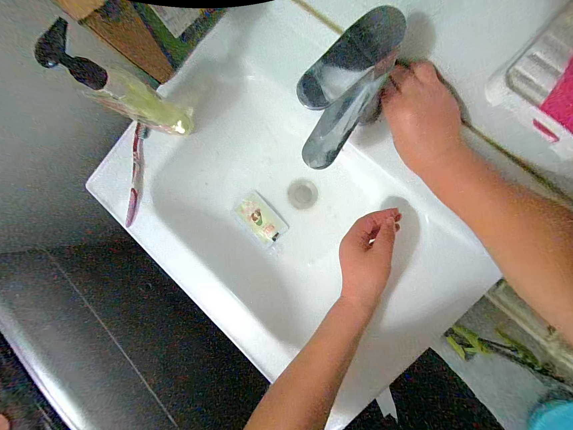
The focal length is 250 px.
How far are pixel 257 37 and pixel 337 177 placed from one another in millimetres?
280

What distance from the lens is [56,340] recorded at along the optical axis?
1.169ft

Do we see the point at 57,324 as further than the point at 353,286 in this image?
Yes

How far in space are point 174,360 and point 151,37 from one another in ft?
1.761

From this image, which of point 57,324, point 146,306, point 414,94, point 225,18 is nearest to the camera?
point 414,94

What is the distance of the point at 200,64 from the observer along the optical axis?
44.0 centimetres

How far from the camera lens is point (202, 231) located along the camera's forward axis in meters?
0.487

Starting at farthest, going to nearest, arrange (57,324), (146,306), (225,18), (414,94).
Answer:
(146,306)
(225,18)
(57,324)
(414,94)

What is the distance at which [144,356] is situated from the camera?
17.13 inches

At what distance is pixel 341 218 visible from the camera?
49.6 centimetres

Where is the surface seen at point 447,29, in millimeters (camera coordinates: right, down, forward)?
(162, -186, 255)

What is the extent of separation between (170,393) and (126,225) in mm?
300

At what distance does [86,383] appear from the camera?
1.193 ft

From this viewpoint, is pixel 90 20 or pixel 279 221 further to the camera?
pixel 279 221

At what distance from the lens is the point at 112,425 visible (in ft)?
1.191

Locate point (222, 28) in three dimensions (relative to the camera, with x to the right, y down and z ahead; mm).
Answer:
(-106, -308, 418)

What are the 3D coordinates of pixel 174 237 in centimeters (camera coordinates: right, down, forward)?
(-20.4, 4.1, 46.1)

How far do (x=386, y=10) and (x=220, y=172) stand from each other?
1.244ft

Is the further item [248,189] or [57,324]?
[248,189]

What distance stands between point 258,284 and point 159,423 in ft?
0.851

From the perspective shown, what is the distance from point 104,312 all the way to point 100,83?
351mm

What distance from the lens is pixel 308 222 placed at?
51.3cm

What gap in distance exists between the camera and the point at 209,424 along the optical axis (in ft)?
1.400
